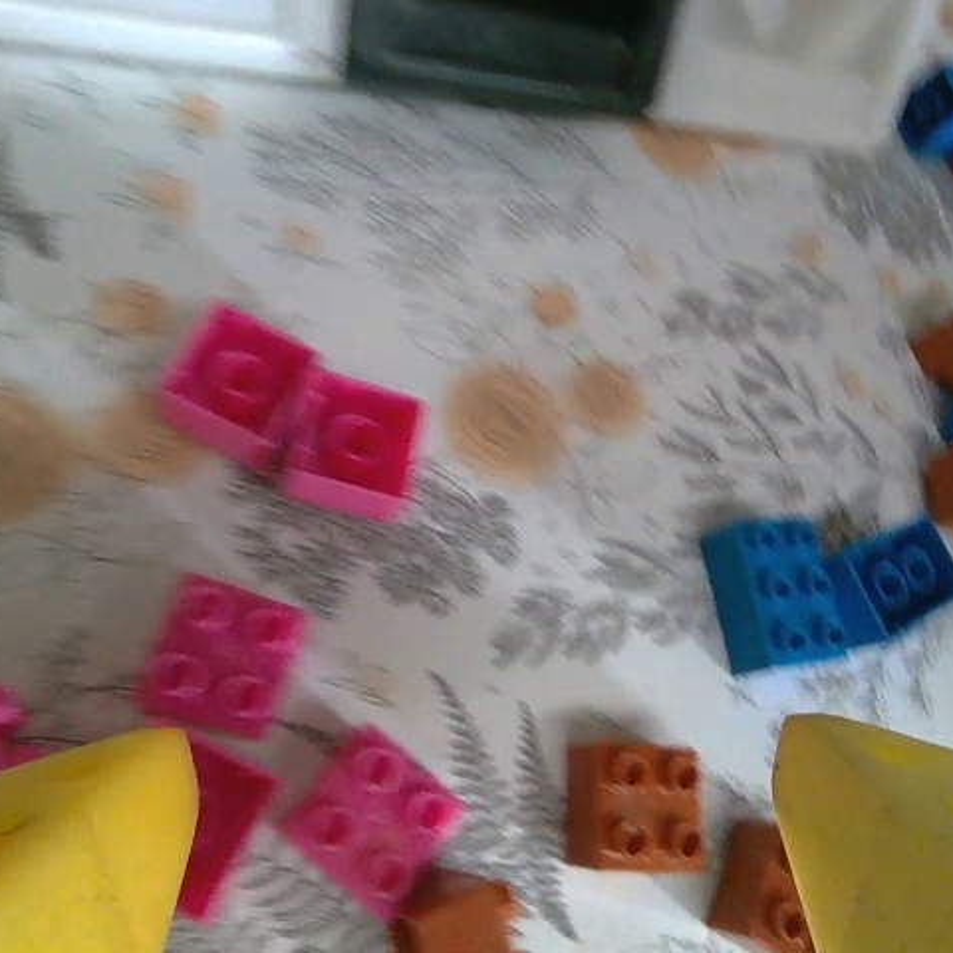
how far sideways is the blue lego brick at x=773, y=590 from the tool tip
In cm, please.
Answer:
9.2 centimeters right
Which direction along each gripper axis, and how far, to get the fingertips on the pink brick at x=376, y=818, in cm?
Answer:
2.3 centimeters left / 7.4 centimeters down / 5.4 centimeters forward
